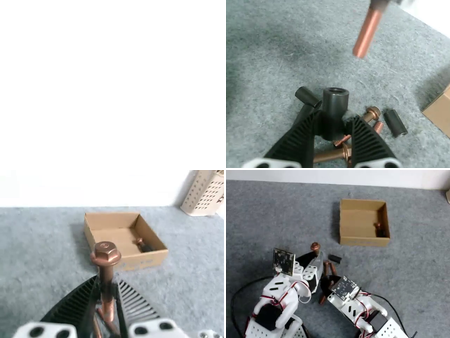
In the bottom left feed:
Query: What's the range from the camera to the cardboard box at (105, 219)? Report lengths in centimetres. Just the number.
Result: 41.0
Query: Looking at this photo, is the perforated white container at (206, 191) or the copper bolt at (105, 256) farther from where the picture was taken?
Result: perforated white container
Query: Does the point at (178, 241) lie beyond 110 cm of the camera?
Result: no
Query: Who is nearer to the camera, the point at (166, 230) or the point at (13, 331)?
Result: point at (13, 331)
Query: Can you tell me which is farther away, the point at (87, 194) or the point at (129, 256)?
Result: point at (87, 194)
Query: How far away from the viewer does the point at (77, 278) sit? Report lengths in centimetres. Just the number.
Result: 30.9
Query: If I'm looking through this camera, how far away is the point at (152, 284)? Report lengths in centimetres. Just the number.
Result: 33.5
